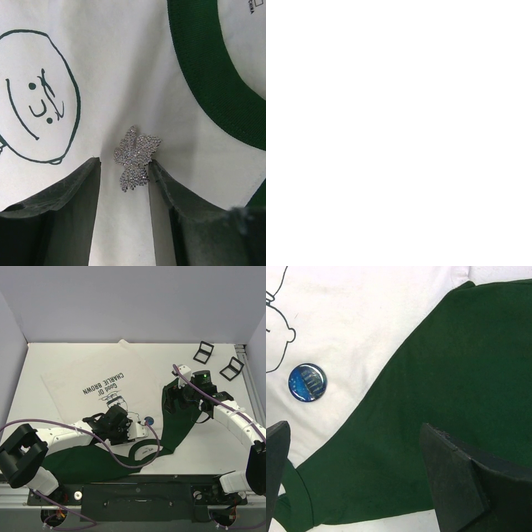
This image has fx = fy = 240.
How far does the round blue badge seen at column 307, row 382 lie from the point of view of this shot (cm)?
25.6 cm
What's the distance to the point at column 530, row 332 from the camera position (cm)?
25.2 cm
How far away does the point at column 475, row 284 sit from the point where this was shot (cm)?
25.6 cm
